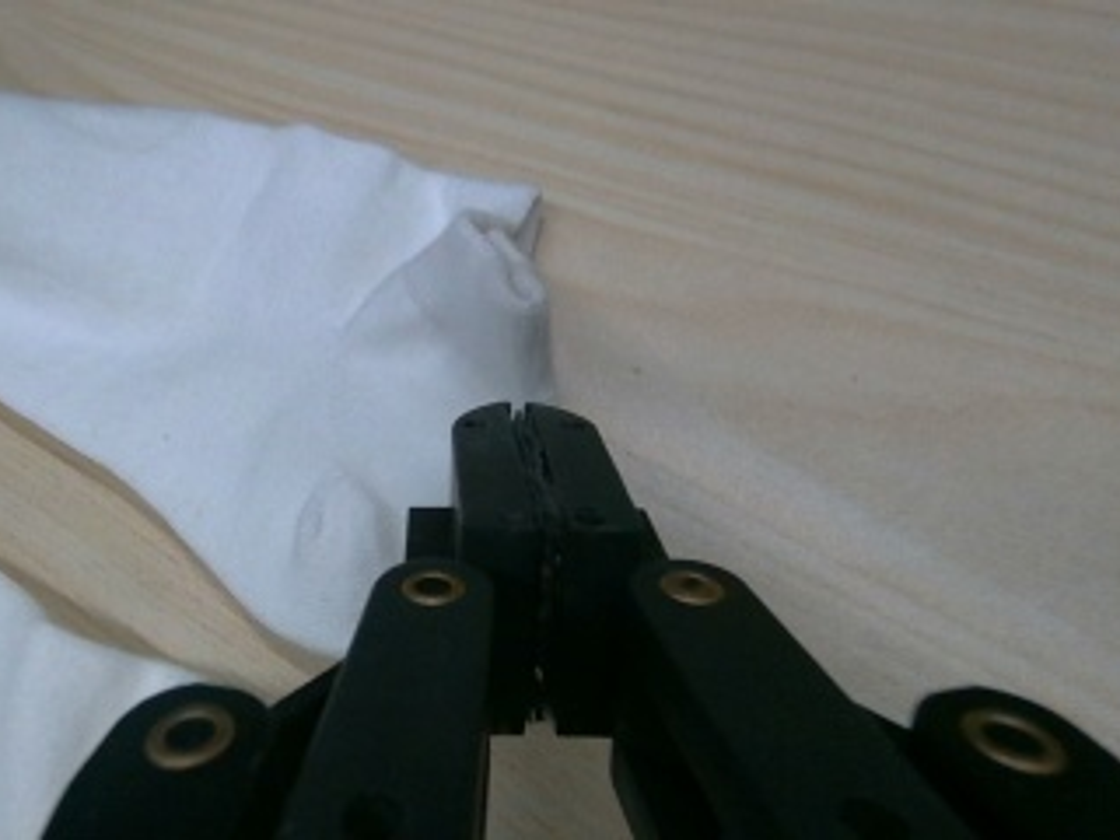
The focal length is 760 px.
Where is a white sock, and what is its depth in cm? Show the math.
Pixel: (236, 295)
Edges: (88, 457), (343, 141)
Apparent size = √((343 - 88)² + (457 - 141)²) = 406 px
Real size ≈ 7.7 cm
Depth = focal length · real size / apparent size = 760 · 7.7 / 406 = 14.4 cm
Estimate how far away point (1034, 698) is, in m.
0.100
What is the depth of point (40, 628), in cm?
12.1
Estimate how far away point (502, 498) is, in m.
0.079
